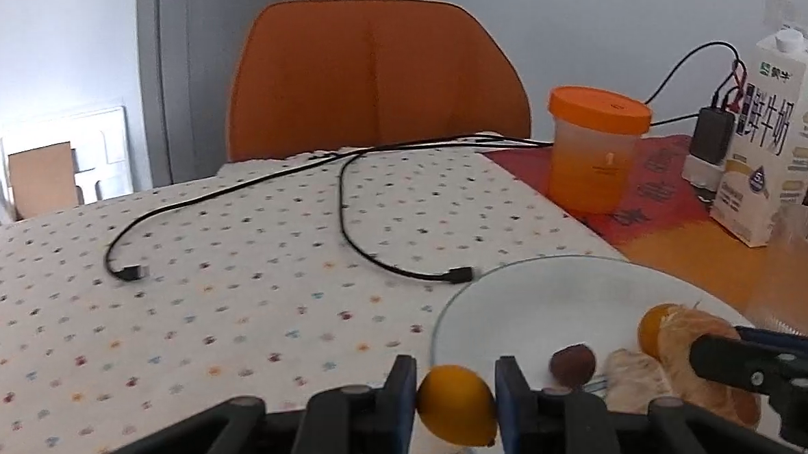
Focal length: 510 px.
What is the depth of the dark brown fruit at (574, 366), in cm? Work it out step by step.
Physical size ≈ 2.5 cm
Edges: (553, 377), (595, 356)
Size in pixels = √((595 - 553)² + (377 - 356)²) = 47 px
Distance = focal length × physical size / size in pixels = 510 × 2.5 / 47 = 27.1 cm
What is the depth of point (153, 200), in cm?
42.4
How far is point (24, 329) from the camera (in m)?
0.254
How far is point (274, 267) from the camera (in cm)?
35.6
